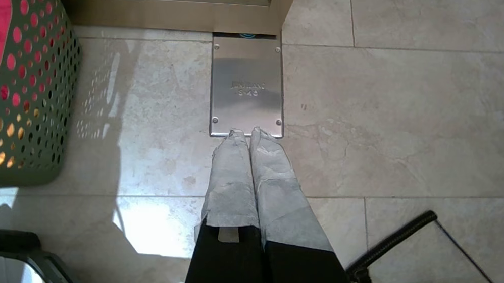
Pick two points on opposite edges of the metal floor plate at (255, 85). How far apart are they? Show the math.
True size ≈ 15.9 cm
Edge pixels: (211, 84), (283, 86)
Apparent size = √((283 - 211)² + (86 - 84)²) = 72 px
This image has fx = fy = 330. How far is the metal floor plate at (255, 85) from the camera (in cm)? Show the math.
Depth = focal length · true size / apparent size = 330 · 15.9 / 72 = 72.9 cm
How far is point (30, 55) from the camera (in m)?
0.485
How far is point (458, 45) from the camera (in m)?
0.759
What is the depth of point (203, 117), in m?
0.703
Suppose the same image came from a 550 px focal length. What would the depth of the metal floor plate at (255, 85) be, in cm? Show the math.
Depth = focal length · true size / apparent size = 550 · 15.9 / 72 = 121.5 cm
